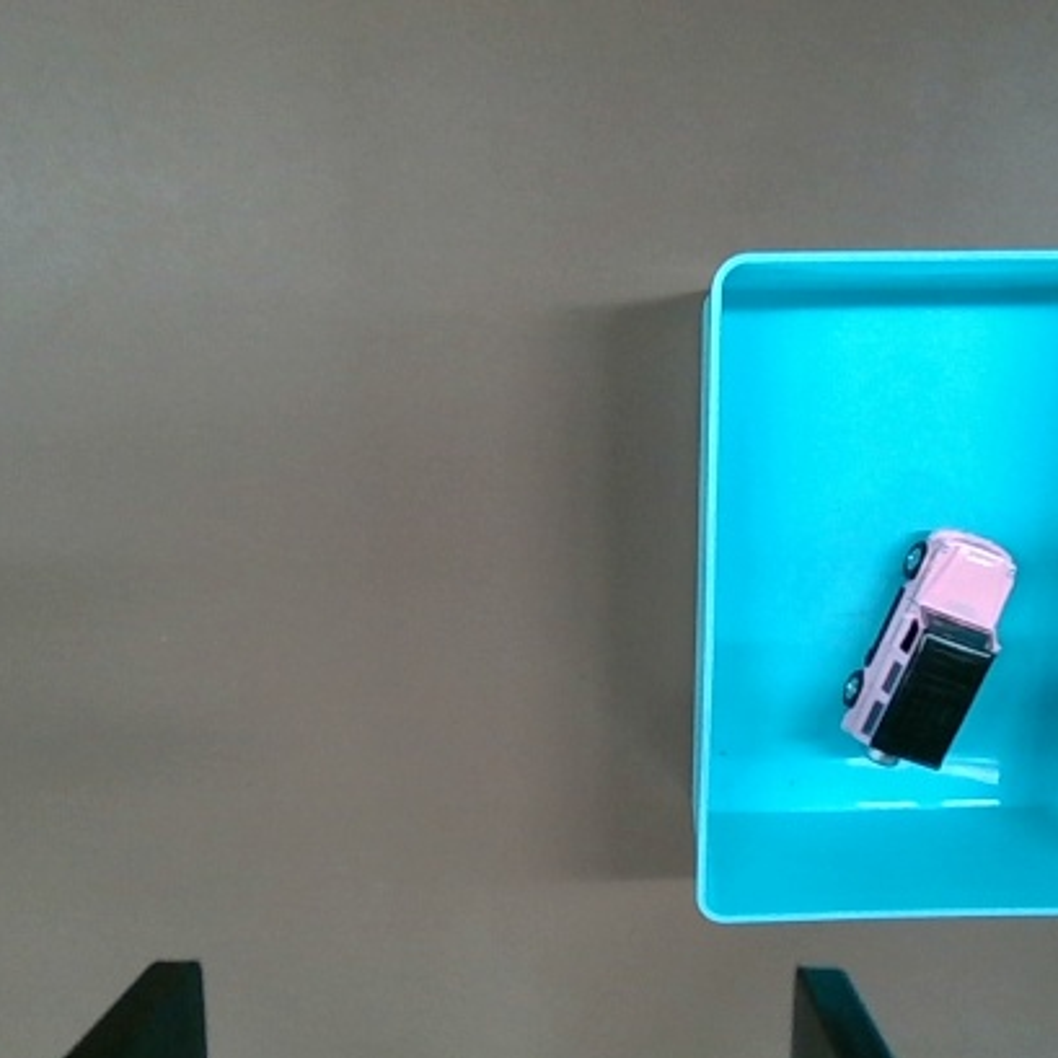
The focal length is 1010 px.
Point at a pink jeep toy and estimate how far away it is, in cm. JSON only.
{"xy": [911, 691], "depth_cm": 49.0}
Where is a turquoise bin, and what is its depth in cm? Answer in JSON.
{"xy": [1048, 402], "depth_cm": 50.9}
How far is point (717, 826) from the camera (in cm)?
55.0
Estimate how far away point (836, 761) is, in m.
0.561
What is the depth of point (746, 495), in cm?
52.2
